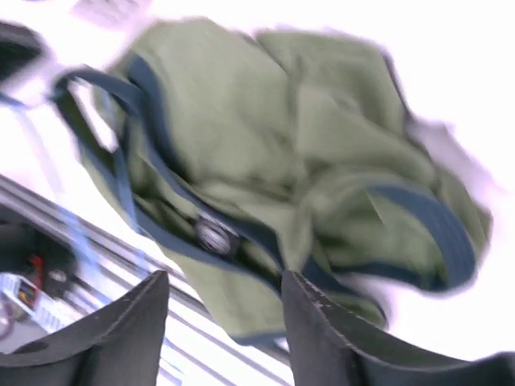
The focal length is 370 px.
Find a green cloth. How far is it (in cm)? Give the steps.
Location: (284, 122)
Opposite edges: (186, 21), (384, 323)
Apparent size = √((384 - 186)² + (323 - 21)²) = 361 px
Actual size ≈ 26.0 cm
Distance from the camera = focal length × actual size / apparent size = 370 × 26.0 / 361 = 26.6 cm
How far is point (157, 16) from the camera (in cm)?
38.7
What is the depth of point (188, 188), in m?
0.287
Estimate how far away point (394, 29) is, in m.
0.205
